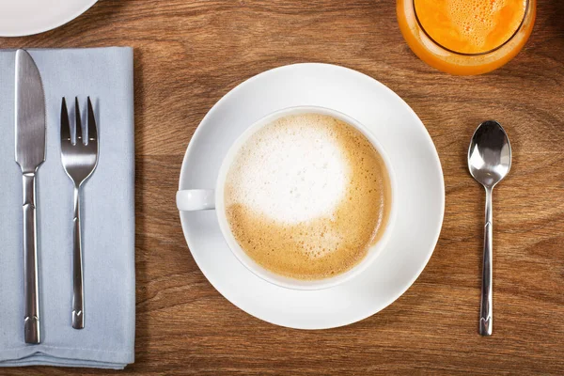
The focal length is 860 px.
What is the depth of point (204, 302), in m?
0.548
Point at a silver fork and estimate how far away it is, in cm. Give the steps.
Pixel: (78, 174)
Edge pixels: (76, 99), (78, 328)
Size in pixels = √((78 - 76)² + (328 - 99)²) = 229 px
Physical size ≈ 14.5 cm
Depth = focal length × physical size / size in pixels = 860 × 14.5 / 229 = 54.5 cm
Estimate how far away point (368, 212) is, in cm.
50.7
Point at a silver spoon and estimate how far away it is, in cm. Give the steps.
Pixel: (489, 175)
Edge pixels: (485, 335), (491, 120)
Size in pixels = √((491 - 485)² + (335 - 120)²) = 215 px
Physical size ≈ 13.4 cm
Depth = focal length × physical size / size in pixels = 860 × 13.4 / 215 = 53.6 cm
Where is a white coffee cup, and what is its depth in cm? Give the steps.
Pixel: (219, 204)
Edge pixels: (178, 191), (394, 221)
Size in pixels = √((394 - 178)² + (221 - 191)²) = 218 px
Physical size ≈ 12.5 cm
Depth = focal length × physical size / size in pixels = 860 × 12.5 / 218 = 49.3 cm
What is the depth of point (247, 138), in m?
0.502
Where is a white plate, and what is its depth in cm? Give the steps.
Pixel: (407, 192)
Edge pixels: (304, 64), (336, 325)
Size in pixels = √((336 - 304)² + (325 - 64)²) = 263 px
Physical size ≈ 15.9 cm
Depth = focal length × physical size / size in pixels = 860 × 15.9 / 263 = 52.0 cm
